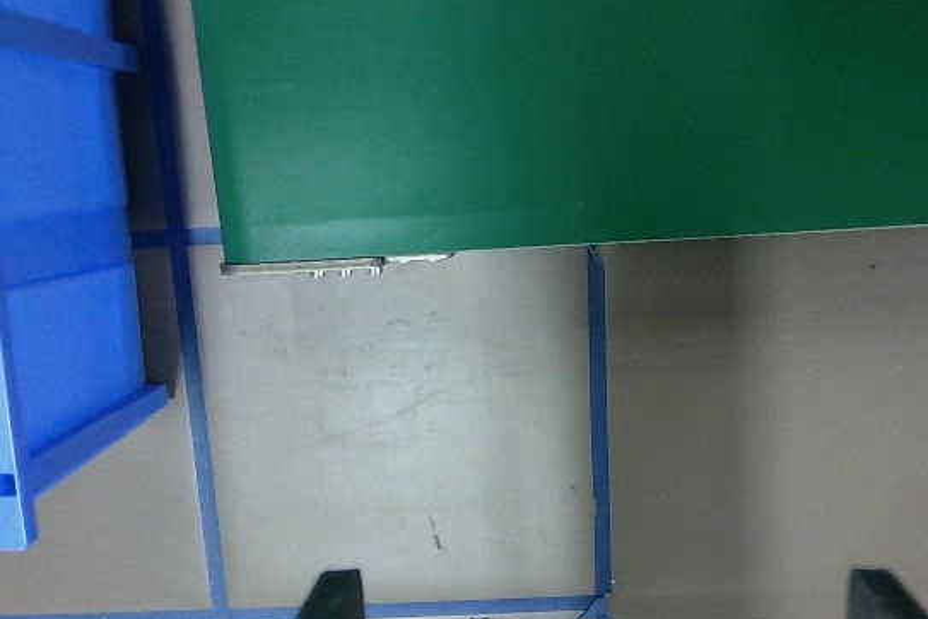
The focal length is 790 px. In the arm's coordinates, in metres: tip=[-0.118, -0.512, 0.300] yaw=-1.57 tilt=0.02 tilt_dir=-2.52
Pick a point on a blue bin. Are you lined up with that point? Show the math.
Blue bin: pixel (74, 392)
Spot straight below the gripper: (569, 329)
Gap right in the picture ≈ -0.247 m
Gap up in the picture ≈ -0.012 m
Picture right, in the arm's axes = (cos(yaw), sin(yaw)) = (cos(-1.57), sin(-1.57)) = (0.001, -1.000)
Picture up, in the arm's axes = (-sin(yaw), cos(yaw)) = (1.000, 0.001)
Move = gap right × picture right + gap up × picture up = -0.247 × (0.001, -1.000) + (-0.012) × (1.000, 0.001) = (-0.012, 0.247) m
New position = tip + move = (-0.118, -0.512) + (-0.012, 0.247) = (-0.130, -0.265) m
Length of the move = √((-0.012)² + 0.247²) = 0.247 m
Lined up (within 0.02 m)? 0.247 ≥ 0.02, so no
